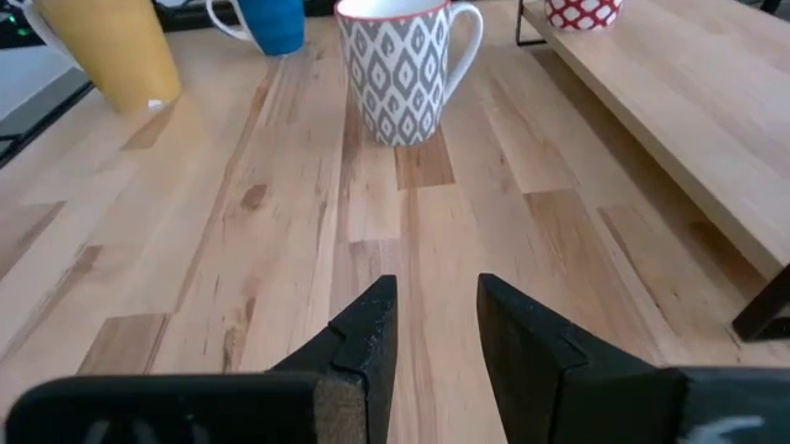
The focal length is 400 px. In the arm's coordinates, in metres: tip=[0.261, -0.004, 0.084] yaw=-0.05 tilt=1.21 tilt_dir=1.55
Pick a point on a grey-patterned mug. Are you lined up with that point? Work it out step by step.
Grey-patterned mug: at (393, 31)
Where the gripper would land if it went straight down: (444, 434)
Offset right in the image ≈ -0.017 m
Offset up in the image ≈ 0.216 m
Image right, in the arm's axes = (cos(yaw), sin(yaw)) = (cos(-0.05), sin(-0.05)) = (0.999, -0.050)
Image up, in the arm's axes = (-sin(yaw), cos(yaw)) = (0.050, 0.999)
Move = offset right × image right + offset up × image up = -0.017 × (0.999, -0.050) + 0.216 × (0.050, 0.999) = (-0.006, 0.217) m
Goal = tip + move = (0.261, -0.004) + (-0.006, 0.217) = (0.255, 0.213) m
Length of the move = √((-0.006)² + 0.217²) = 0.217 m
Lined up (within 0.02 m)? 0.217 ≥ 0.02, so no
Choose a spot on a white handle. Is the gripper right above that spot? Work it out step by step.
White handle: at (453, 80)
Where the gripper would land if it went straight down: (444, 434)
Offset right in the image ≈ 0.028 m
Offset up in the image ≈ 0.272 m
Image right, in the arm's axes = (cos(yaw), sin(yaw)) = (cos(-0.05), sin(-0.05)) = (0.999, -0.050)
Image up, in the arm's axes = (-sin(yaw), cos(yaw)) = (0.050, 0.999)
Move = offset right × image right + offset up × image up = 0.028 × (0.999, -0.050) + 0.272 × (0.050, 0.999) = (0.042, 0.270) m
Goal = tip + move = (0.261, -0.004) + (0.042, 0.270) = (0.303, 0.266) m
Length of the move = √(0.042² + 0.270²) = 0.273 m
Lined up (within 0.02 m)? 0.273 ≥ 0.02, so no
